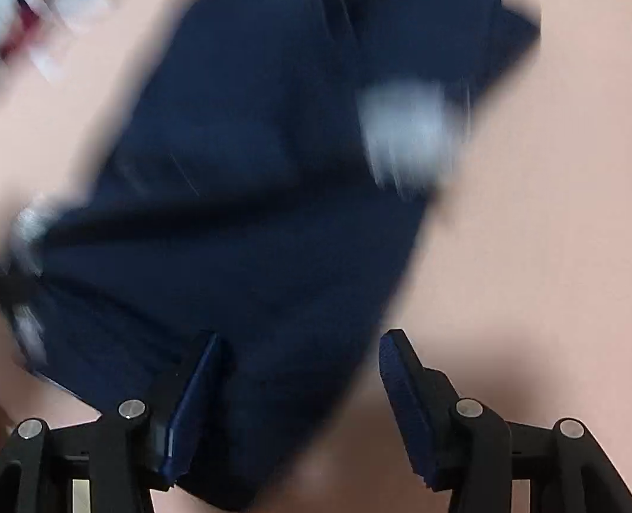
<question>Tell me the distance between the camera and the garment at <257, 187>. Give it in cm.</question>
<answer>roughly 15.2 cm</answer>
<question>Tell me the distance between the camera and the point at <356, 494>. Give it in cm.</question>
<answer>roughly 12.4 cm</answer>
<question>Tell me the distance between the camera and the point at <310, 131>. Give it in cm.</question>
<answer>roughly 15.5 cm</answer>
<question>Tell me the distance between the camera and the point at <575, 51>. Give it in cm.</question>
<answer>roughly 16.3 cm</answer>
